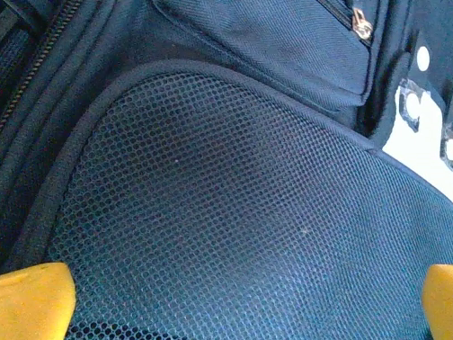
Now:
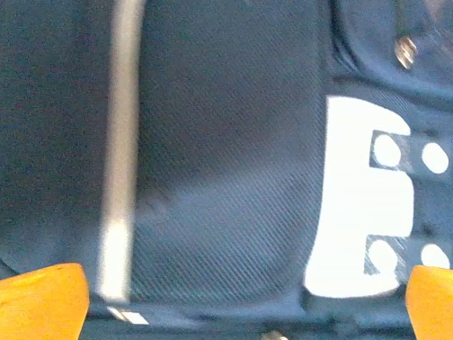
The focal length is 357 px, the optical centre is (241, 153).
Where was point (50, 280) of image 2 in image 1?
on the gripper
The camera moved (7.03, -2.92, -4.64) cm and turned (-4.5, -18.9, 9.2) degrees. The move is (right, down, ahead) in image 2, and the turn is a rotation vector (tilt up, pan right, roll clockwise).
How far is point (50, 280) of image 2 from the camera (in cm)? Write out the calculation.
Match in image 1: it moves with the camera, so can't triangulate
Depth ≈ 8.0 cm
